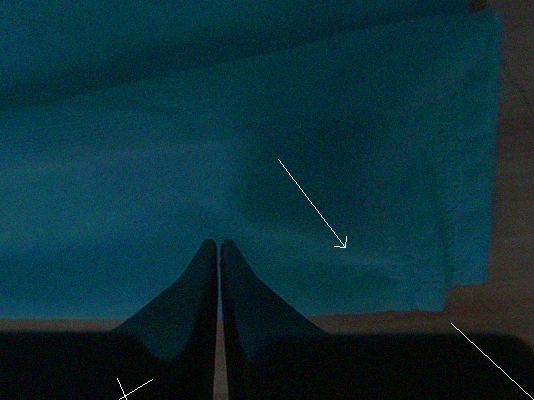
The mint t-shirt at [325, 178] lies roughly 1.6 inches from the fingertips.
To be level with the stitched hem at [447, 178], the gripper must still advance 0.2 inches.
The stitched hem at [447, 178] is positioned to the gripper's right.
